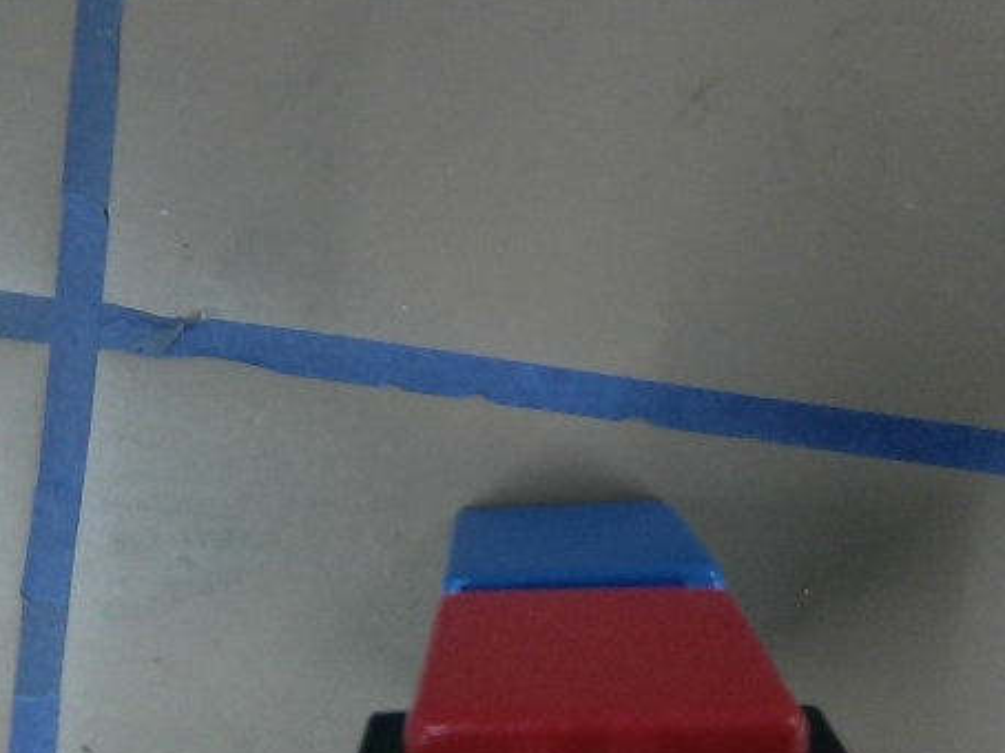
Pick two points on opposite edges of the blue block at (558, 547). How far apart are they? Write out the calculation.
Actual size: about 4.7 cm
Opposite edges: (451, 549), (702, 545)
Size in pixels = sqrt((702 - 451)^2 + (549 - 545)^2) = 251 px
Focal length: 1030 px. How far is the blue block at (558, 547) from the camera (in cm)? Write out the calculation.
Distance = focal length * actual size / size in pixels = 1030 * 4.7 / 251 = 19.3 cm
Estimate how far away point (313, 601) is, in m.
0.228
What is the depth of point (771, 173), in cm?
21.9
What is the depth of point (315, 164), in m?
0.216
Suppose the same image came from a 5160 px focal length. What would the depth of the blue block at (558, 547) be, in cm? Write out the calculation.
Distance = focal length * actual size / size in pixels = 5160 * 4.7 / 251 = 96.6 cm
